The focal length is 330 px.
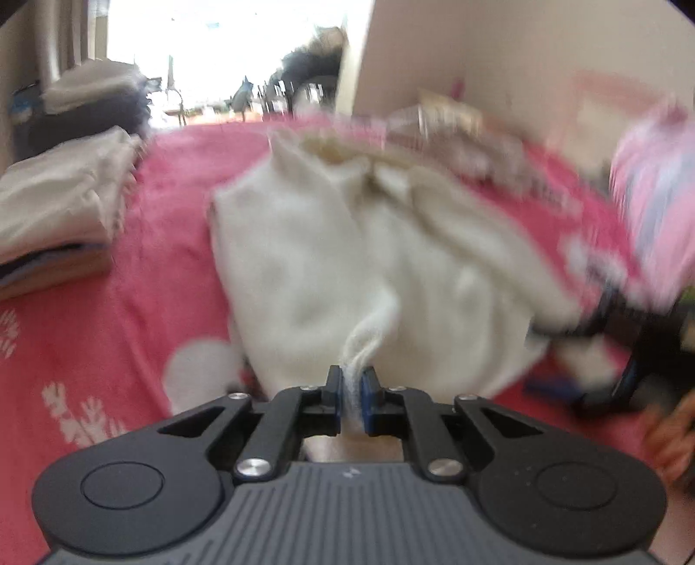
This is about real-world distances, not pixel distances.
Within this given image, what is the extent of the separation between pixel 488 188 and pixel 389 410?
671 millimetres

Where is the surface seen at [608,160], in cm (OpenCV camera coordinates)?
(111.0, -59.0, 96.9)

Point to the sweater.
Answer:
[330, 261]

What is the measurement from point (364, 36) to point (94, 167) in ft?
5.992

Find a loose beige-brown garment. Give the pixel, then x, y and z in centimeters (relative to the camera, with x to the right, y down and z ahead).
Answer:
[461, 135], at (28.4, -41.7, 72.7)

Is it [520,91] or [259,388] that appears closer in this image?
[259,388]

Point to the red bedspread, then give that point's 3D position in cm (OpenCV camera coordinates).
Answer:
(143, 278), at (-19.2, -1.7, 25.6)

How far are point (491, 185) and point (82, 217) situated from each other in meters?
0.741

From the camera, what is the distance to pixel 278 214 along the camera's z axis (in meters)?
0.327

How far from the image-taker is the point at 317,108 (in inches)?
74.24

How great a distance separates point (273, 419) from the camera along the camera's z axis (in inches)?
3.16

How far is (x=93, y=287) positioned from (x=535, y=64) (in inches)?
79.80

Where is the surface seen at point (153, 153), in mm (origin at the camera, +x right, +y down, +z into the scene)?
(-387, -280, 500)

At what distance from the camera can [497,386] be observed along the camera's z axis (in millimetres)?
238

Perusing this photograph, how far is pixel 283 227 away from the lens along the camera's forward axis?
31.2 cm

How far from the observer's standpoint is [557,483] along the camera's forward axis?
1.88 inches

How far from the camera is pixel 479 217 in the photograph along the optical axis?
40.7 cm

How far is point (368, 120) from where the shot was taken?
934 millimetres

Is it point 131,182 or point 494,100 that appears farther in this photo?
point 494,100

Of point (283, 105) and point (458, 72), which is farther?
point (283, 105)
